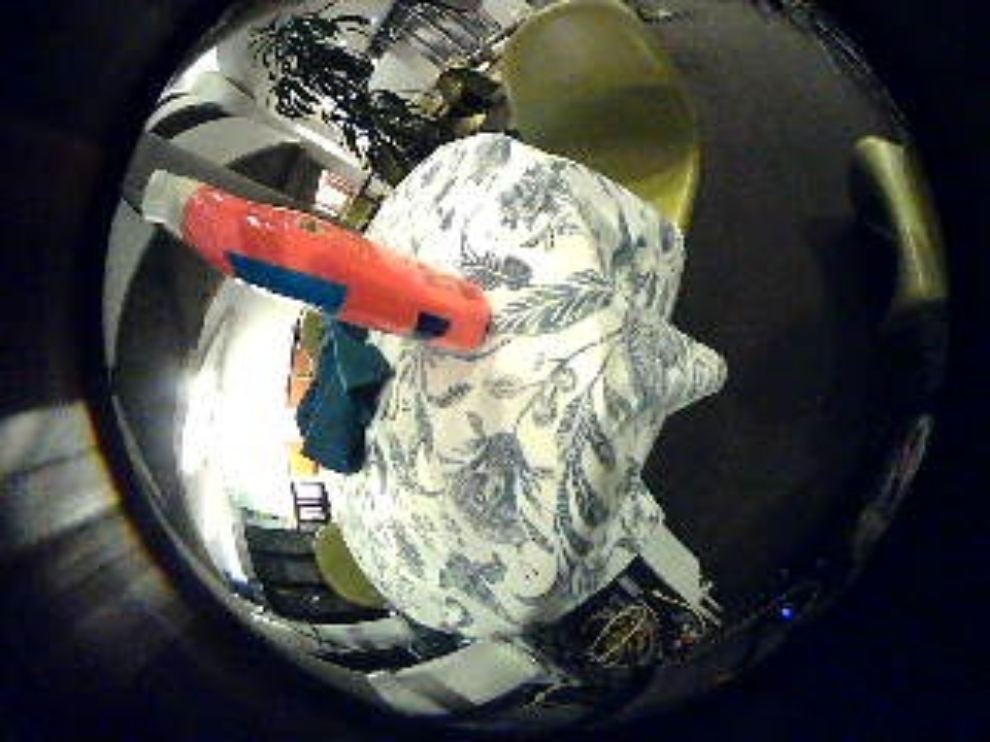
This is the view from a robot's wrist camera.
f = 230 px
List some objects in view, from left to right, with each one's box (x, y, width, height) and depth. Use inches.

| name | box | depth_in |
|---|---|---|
| teal cloth | [297, 322, 93, 151] | 10.2 |
| floral tablecloth | [334, 133, 393, 504] | 5.1 |

